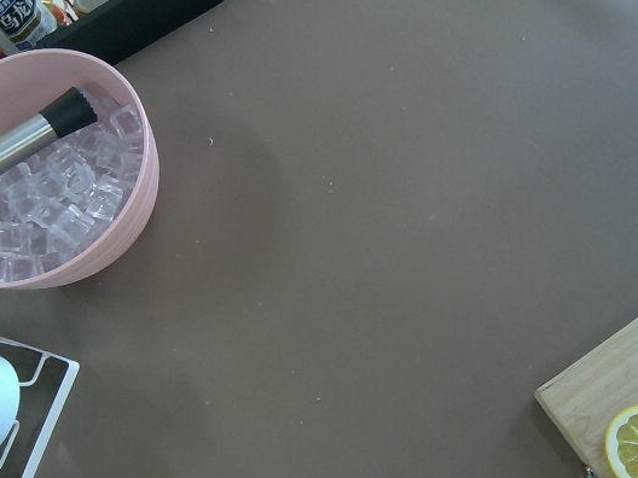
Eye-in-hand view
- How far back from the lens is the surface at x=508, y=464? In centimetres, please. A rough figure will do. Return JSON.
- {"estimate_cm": 41}
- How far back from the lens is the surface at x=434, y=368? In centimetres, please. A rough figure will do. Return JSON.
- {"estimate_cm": 44}
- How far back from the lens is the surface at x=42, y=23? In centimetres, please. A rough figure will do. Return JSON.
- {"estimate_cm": 55}
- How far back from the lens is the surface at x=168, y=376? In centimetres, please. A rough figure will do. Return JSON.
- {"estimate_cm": 46}
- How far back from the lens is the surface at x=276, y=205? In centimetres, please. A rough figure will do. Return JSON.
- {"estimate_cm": 50}
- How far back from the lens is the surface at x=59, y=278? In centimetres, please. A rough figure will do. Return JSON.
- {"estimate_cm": 41}
